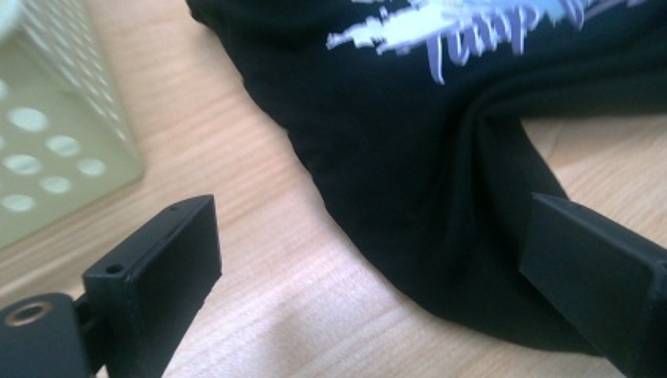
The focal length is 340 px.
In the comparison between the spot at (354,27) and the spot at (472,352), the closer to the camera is the spot at (472,352).
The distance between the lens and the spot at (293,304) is 13 centimeters.
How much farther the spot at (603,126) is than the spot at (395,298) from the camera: 3 centimeters.
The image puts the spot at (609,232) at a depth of 7 centimeters.
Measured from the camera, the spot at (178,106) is 19 centimeters away.
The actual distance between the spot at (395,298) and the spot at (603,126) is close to 13 centimeters.
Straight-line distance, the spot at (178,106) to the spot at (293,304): 13 centimeters.
